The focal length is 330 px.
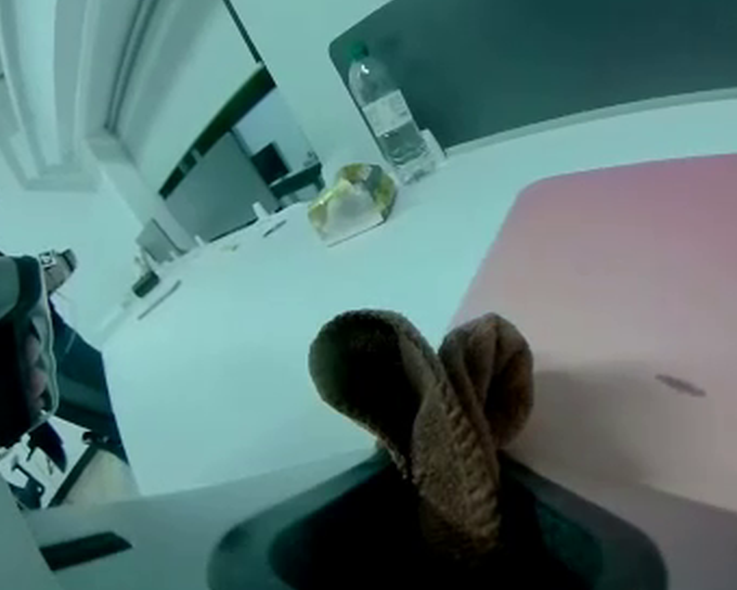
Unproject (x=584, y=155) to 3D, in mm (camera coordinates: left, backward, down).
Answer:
(-221, -277, -150)

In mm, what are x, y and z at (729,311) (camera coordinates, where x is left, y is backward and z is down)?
(-163, -94, 10)

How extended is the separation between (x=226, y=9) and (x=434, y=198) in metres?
1.078

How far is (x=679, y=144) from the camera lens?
201 millimetres

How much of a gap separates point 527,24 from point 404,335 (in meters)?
0.438

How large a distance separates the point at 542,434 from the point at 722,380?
8.0cm

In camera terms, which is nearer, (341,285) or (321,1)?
(341,285)

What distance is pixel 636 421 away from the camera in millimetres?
96

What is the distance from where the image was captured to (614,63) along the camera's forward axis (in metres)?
0.269

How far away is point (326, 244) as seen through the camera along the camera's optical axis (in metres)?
0.446

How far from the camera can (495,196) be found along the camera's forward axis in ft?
1.013

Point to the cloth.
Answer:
(428, 400)

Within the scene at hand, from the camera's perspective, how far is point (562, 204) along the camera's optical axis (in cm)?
23.1

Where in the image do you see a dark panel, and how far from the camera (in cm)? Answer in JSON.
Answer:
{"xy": [621, 1], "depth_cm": 21.6}

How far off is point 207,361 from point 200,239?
3.824ft

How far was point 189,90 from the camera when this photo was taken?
4.017 ft

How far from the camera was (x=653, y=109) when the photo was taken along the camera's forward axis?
0.893 ft

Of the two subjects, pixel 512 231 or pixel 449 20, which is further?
pixel 449 20

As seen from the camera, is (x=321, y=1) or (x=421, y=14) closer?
(x=421, y=14)
